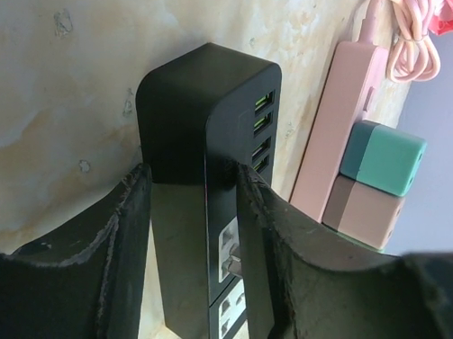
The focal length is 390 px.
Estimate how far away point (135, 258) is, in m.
0.098
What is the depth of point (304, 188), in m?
0.301
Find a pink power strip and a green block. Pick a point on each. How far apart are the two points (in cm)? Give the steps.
Pink power strip: pixel (359, 59), depth ≈ 26.8 cm
Green block: pixel (384, 150), depth ≈ 26.4 cm
Offset in the image plane ≈ 6.4 cm
Depth offset = 26.8 - 26.4 = 0.4 cm
Straight-line distance = √(offset in the image plane² + depth offset²) = √(6.4² + 0.4²) = 6.4 cm
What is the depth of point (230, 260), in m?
0.172
